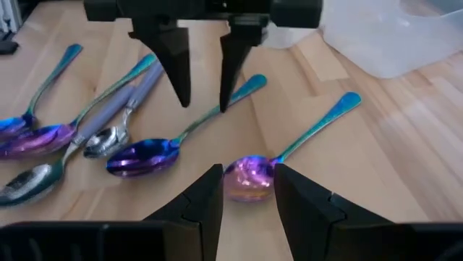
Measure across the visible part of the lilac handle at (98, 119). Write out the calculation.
Physical size ≈ 8.8 cm
Edge pixels: (78, 140), (133, 86)
Apparent size = √((133 − 78)² + (140 − 86)²) = 77 px
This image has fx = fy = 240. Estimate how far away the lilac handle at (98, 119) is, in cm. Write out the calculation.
Depth = focal length × physical size / apparent size = 240 × 8.8 / 77 = 27.4 cm
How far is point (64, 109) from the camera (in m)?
0.271
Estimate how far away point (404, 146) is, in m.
0.239
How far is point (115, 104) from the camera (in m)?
0.269
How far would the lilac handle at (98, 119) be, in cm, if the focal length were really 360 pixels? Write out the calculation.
Depth = focal length × physical size / apparent size = 360 × 8.8 / 77 = 41.1 cm
